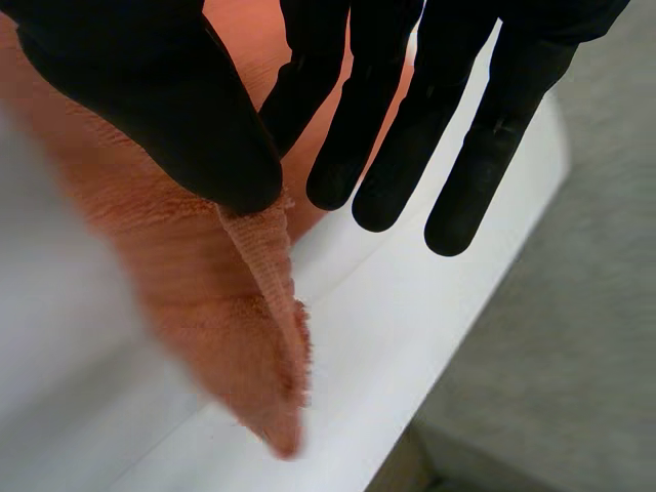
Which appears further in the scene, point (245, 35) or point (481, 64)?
point (481, 64)

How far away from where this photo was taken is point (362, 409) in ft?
0.90

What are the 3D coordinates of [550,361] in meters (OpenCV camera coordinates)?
(0.486, 0.254, 0.860)

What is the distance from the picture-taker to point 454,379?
109.2cm

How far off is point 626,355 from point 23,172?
93.2 cm

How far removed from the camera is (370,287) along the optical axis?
29.0 centimetres

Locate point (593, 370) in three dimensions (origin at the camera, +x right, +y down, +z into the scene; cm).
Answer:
(54.3, 25.8, 80.6)

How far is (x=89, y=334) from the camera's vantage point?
170 mm

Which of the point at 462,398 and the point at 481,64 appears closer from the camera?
the point at 481,64

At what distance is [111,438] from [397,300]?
0.20 metres

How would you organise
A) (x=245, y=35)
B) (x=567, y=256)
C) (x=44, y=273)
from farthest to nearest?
1. (x=567, y=256)
2. (x=245, y=35)
3. (x=44, y=273)

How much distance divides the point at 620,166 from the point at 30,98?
0.72 m

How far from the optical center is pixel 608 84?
566 millimetres

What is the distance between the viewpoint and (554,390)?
894mm

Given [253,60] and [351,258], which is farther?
[351,258]

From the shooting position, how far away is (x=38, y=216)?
16.1 centimetres

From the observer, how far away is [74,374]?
0.541 ft

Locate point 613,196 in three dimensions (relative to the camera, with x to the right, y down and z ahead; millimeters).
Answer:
(455, -73, 630)

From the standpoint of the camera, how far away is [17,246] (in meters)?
0.15

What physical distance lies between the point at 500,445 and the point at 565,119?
0.90 meters

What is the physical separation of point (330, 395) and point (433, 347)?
0.12m

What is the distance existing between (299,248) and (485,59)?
1.148ft

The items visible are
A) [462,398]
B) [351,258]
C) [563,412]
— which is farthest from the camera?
[462,398]
